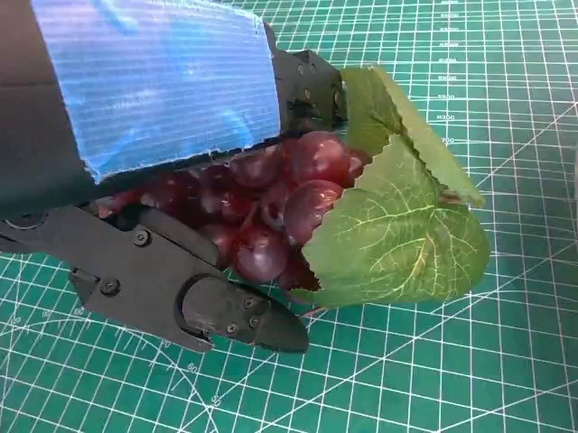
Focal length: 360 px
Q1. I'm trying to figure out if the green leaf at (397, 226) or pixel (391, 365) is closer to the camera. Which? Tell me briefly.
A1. The green leaf at (397, 226), it seems.

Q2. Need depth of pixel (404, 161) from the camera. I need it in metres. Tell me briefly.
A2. 0.089 m, roughly.

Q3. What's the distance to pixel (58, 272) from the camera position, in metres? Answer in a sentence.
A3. Its depth is about 0.173 m.

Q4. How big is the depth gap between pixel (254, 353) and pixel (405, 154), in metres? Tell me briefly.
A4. 0.050 m more distance.

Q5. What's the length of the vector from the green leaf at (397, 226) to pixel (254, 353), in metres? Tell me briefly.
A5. Around 0.081 m, point to point.

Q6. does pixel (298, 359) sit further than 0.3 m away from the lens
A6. Nope.

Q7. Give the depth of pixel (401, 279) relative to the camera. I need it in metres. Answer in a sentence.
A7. It's about 0.095 m away.

